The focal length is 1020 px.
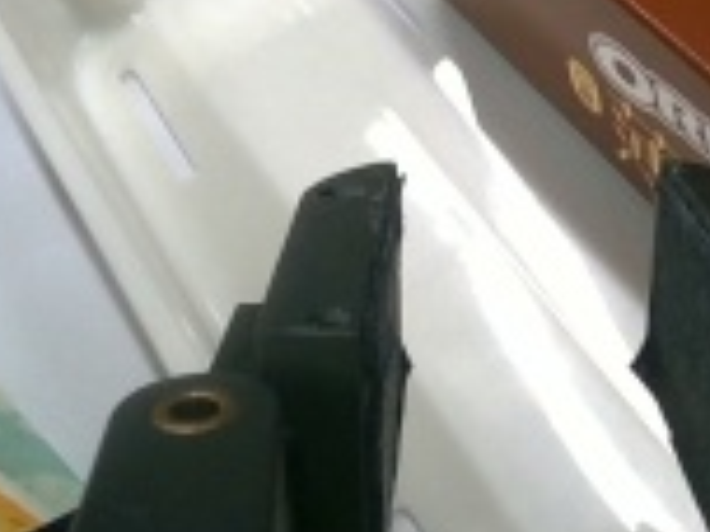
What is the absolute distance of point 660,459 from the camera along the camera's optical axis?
159 millimetres

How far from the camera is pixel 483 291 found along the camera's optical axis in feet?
0.593

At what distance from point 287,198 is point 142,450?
5.30 inches

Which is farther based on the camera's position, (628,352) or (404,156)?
(404,156)

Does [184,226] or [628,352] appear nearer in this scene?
[628,352]

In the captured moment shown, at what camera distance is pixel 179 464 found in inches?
2.64

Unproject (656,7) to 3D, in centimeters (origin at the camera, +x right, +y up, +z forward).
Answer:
(4.1, 3.5, 13.4)

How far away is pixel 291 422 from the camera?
77 millimetres

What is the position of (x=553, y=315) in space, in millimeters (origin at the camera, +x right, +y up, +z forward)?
(35, -8, 175)

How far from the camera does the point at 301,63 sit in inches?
8.50

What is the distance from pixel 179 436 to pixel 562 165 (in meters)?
0.132

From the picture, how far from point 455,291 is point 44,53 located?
99 mm

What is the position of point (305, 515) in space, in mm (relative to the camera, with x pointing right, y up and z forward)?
(-3, -19, 78)

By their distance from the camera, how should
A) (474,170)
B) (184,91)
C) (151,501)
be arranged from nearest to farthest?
(151,501)
(474,170)
(184,91)

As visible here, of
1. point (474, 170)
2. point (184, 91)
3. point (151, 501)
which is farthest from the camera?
point (184, 91)

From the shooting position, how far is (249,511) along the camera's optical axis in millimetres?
63

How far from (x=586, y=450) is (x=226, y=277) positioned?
7.5cm

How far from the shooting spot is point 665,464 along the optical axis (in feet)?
0.519

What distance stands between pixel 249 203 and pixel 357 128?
26mm

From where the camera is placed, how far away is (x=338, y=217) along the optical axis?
3.70 inches

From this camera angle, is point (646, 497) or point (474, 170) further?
point (474, 170)

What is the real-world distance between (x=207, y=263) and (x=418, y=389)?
50 mm

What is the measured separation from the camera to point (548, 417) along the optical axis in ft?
0.547
